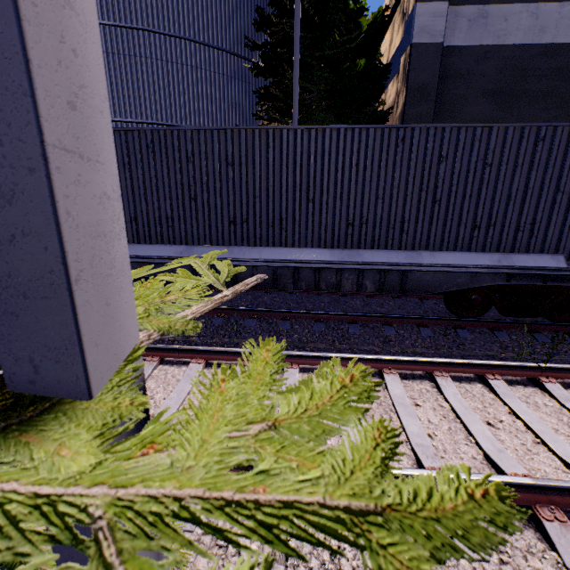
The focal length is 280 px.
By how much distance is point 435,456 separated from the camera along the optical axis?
117 inches

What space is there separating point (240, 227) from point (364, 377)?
5.88m

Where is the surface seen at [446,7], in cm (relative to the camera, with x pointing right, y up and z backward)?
(479, 823, -845)

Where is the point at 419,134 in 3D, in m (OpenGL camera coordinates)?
(2.58, 2.88, -5.44)

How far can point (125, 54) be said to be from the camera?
1058 centimetres

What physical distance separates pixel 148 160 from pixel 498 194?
7.12 meters

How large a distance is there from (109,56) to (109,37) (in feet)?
1.95

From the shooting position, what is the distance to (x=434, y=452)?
9.95 feet

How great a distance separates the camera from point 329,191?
19.2 ft

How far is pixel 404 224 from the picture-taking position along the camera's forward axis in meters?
5.88

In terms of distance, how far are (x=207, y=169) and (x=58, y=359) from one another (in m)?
6.11

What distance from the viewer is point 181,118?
1165 centimetres

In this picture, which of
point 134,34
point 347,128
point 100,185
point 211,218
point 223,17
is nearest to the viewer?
point 100,185

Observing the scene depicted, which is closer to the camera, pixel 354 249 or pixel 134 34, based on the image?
pixel 354 249

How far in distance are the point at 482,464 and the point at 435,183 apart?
15.7 feet

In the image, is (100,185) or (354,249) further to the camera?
(354,249)

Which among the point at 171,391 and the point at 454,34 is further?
the point at 454,34

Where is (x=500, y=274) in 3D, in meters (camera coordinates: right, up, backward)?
(4.46, 0.21, -5.89)

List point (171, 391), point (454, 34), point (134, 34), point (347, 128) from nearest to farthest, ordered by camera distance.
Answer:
point (171, 391), point (347, 128), point (454, 34), point (134, 34)

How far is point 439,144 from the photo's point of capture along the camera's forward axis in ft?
18.0

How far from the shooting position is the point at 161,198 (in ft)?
20.4

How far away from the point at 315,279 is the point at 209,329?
2.59 m

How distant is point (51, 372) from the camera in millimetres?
538
